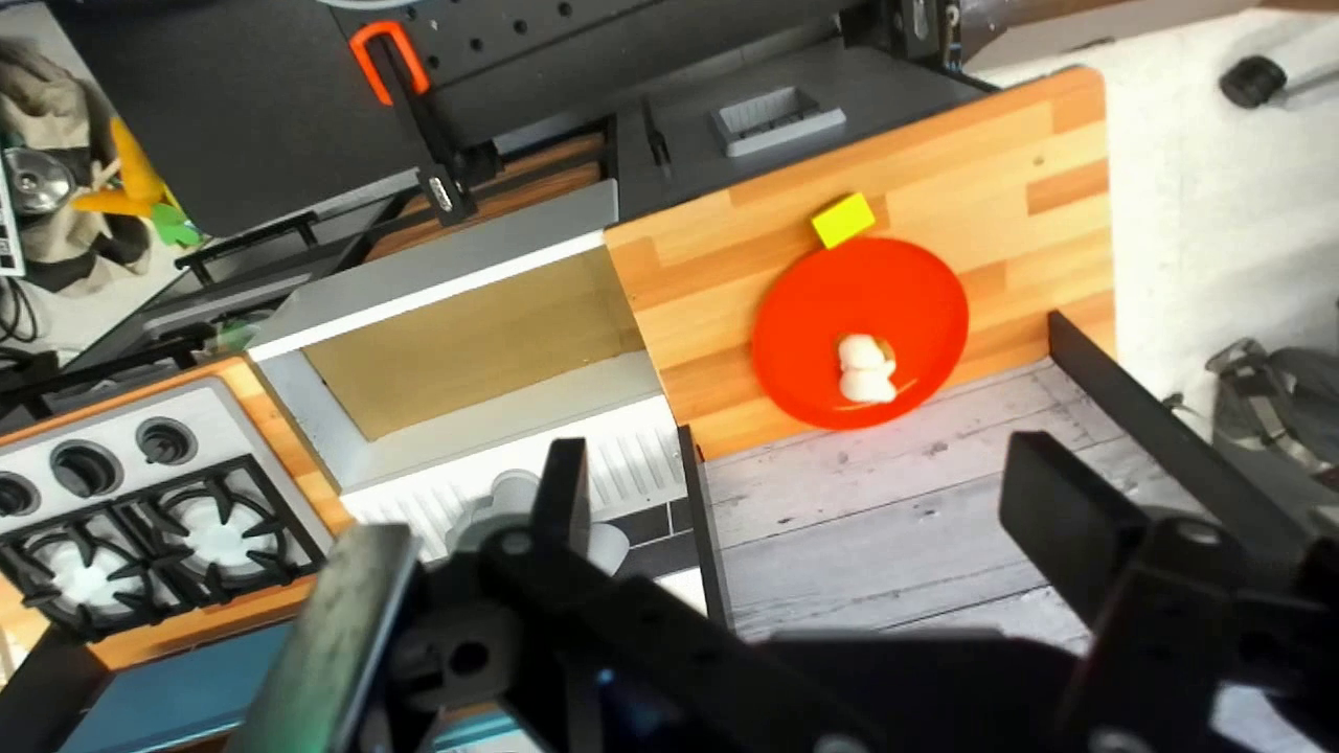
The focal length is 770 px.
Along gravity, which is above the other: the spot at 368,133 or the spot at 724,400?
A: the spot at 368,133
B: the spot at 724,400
A
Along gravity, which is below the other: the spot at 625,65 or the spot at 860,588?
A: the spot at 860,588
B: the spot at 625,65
B
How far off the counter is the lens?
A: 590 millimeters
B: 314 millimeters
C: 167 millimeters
A
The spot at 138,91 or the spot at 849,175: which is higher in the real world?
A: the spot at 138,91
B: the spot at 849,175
A
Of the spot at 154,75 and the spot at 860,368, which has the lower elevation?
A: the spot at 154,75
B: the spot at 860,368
B
